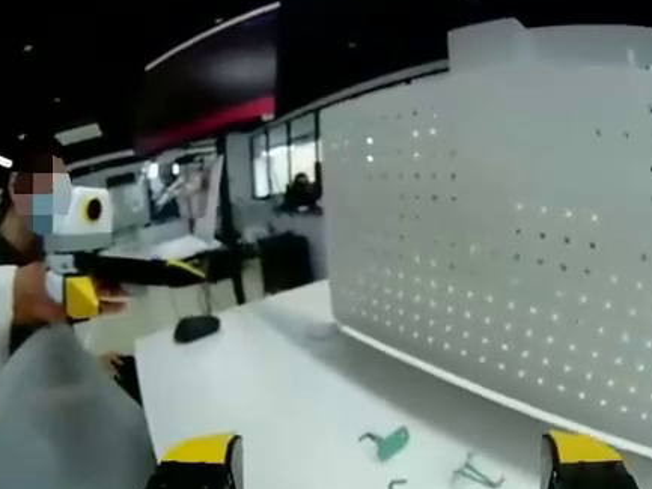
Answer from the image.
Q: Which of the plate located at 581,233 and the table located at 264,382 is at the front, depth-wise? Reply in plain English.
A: Checking the plate located at 581,233 against the table located at 264,382, the one with less depth is the plate.
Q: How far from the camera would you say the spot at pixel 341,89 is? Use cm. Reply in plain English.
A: The spot at pixel 341,89 lies at roughly 441.6 centimetres from the camera.
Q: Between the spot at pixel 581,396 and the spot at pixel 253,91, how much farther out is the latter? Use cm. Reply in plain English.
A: From the viewpoint, the spot at pixel 253,91 is farther than the spot at pixel 581,396 by approximately 51.5 centimetres.
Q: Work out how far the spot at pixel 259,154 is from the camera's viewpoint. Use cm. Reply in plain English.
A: From the lens, the spot at pixel 259,154 is about 549.0 centimetres away.
